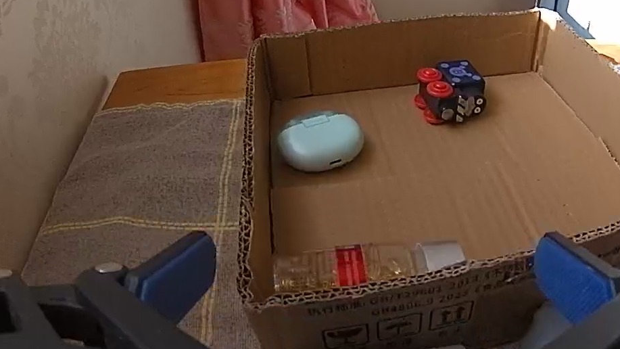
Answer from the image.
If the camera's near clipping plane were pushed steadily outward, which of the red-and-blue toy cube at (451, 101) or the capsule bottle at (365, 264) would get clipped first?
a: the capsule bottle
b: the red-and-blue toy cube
a
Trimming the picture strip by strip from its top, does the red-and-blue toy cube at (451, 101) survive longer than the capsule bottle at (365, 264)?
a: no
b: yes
a
